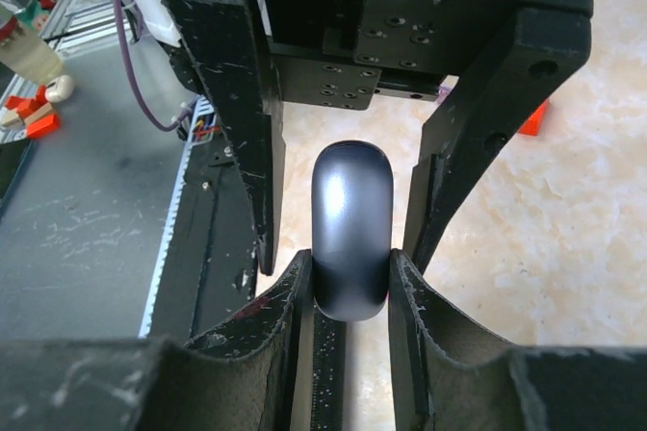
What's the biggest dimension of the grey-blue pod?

5.8 cm

